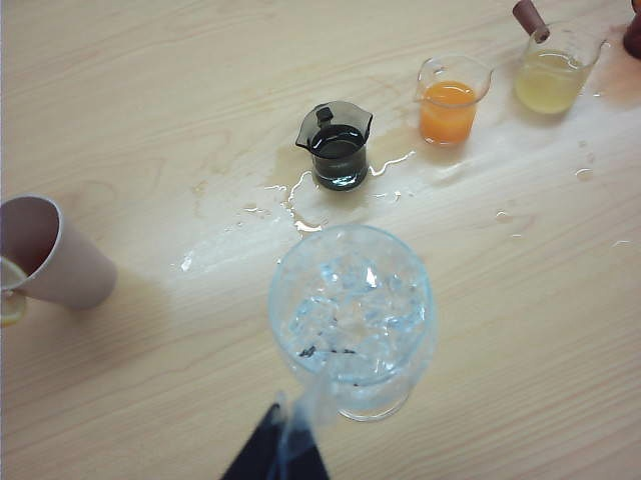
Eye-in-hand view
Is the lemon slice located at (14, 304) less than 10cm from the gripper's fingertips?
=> No.
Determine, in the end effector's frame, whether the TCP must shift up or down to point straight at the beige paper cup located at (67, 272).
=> Down.
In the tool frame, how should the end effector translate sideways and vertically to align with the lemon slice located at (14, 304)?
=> 21.5cm to the left and 11.6cm down.
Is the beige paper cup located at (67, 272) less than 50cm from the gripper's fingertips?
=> Yes.
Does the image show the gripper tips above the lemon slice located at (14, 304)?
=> No.
